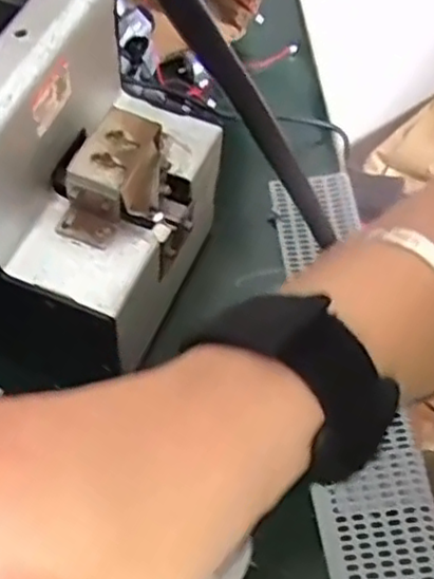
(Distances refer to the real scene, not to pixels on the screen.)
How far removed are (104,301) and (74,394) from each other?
0.117 metres

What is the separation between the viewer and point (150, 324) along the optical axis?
0.361 meters

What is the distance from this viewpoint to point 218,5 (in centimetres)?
52.7

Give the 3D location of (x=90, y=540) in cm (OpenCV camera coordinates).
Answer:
(-2.6, 5.2, 14.1)

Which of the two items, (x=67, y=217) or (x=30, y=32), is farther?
(x=67, y=217)

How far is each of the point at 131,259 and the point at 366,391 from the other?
5.84 inches

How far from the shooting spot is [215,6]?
52.9 cm

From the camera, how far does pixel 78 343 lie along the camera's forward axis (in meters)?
0.323

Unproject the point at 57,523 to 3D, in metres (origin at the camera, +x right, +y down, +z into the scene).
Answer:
(-0.033, 0.048, 0.139)

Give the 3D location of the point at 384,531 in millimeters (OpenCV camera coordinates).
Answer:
(77, 112, 326)

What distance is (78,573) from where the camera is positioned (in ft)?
0.467

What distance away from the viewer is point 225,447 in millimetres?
164

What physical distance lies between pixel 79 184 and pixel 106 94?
7.4cm

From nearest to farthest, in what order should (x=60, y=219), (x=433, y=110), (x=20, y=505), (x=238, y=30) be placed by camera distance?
(x=20, y=505) → (x=60, y=219) → (x=238, y=30) → (x=433, y=110)

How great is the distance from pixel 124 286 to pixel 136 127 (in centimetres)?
7.5

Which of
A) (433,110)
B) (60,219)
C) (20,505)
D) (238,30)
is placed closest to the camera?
(20,505)

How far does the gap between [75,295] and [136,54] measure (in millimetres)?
236

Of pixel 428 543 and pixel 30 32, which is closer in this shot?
pixel 30 32

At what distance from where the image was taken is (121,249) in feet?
1.025

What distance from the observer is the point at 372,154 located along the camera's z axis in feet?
3.308

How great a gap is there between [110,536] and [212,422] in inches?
1.50

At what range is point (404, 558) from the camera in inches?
12.58
